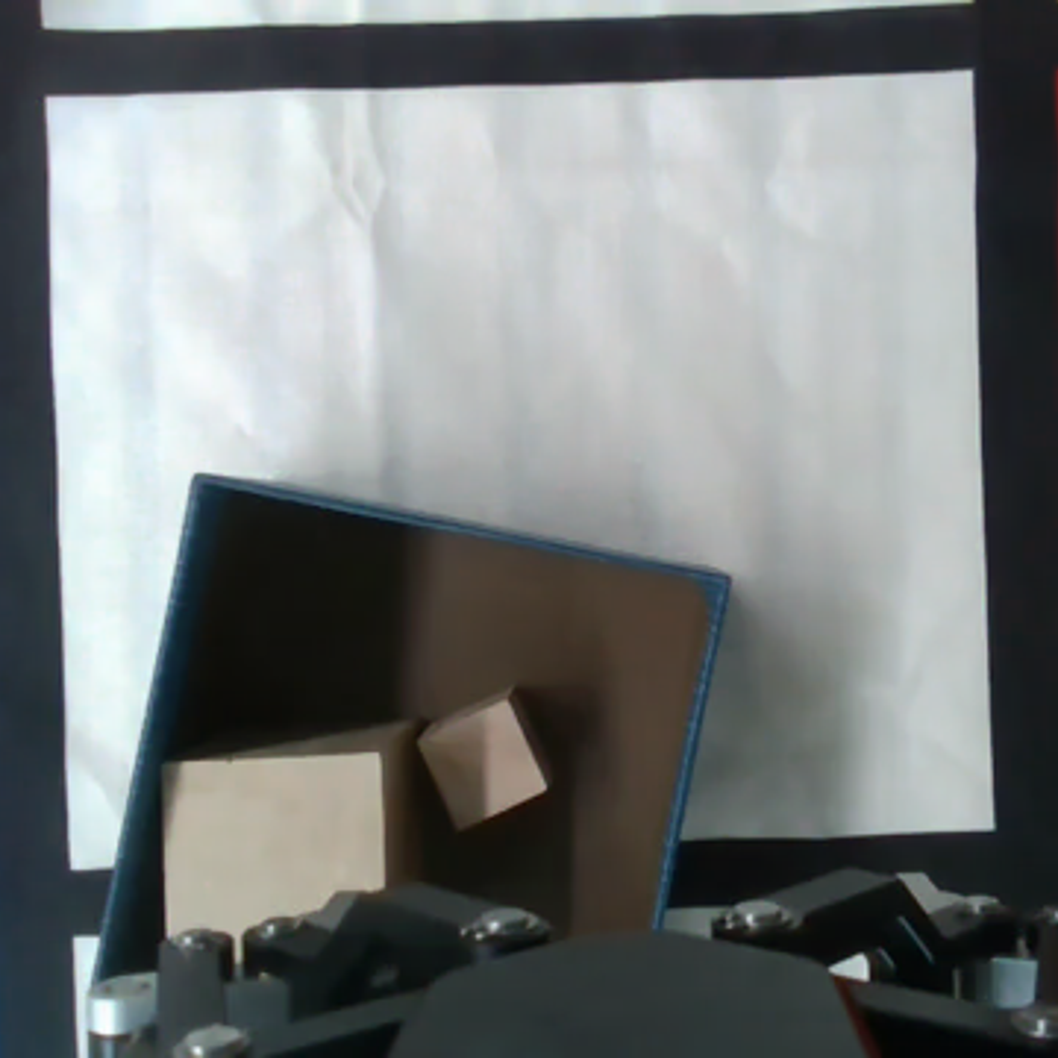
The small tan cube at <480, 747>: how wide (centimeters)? 3.1
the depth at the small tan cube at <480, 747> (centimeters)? 39.6
